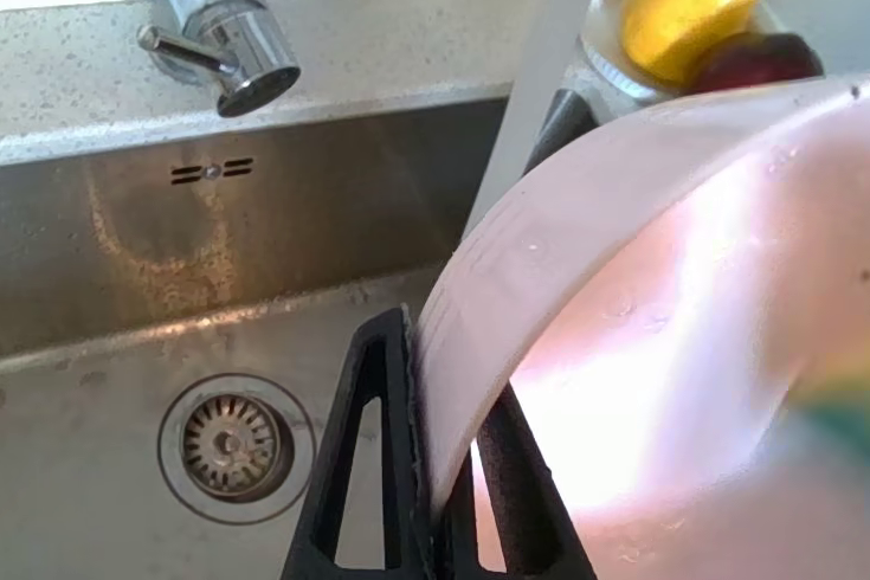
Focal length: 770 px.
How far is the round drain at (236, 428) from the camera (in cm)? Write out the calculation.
Real size: about 11.7 cm
Opposite edges: (236, 375), (236, 523)
Apparent size = 523 - 375 = 148 px
Distance = focal length * real size / apparent size = 770 * 11.7 / 148 = 60.9 cm
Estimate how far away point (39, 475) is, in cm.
55.3
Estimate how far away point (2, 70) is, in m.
0.419
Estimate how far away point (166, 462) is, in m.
0.575
